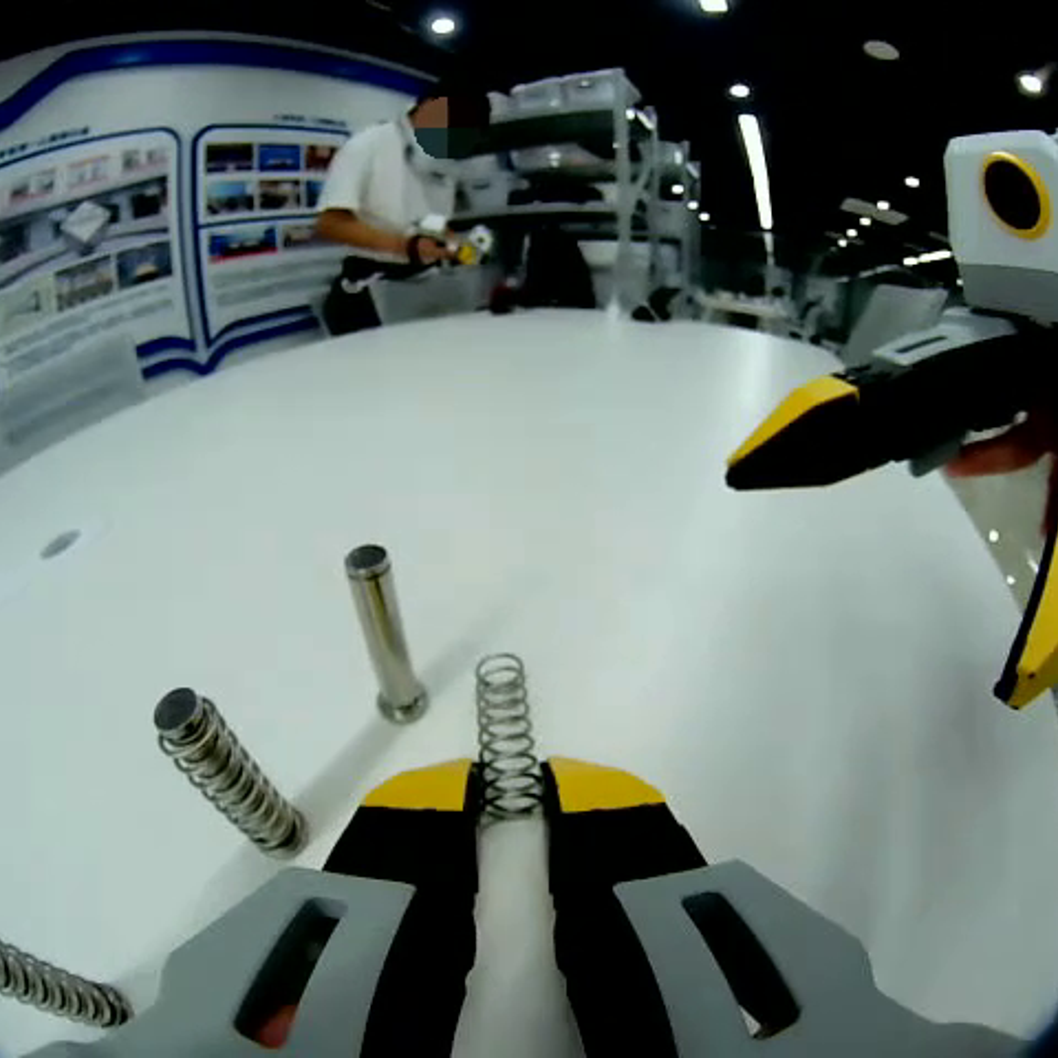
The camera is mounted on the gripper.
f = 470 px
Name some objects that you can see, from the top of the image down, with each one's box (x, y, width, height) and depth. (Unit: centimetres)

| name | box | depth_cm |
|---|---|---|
| blue white display board | [192, 121, 156, 227] | 153.4 |
| metal pin with spring | [344, 544, 84, 179] | 13.5 |

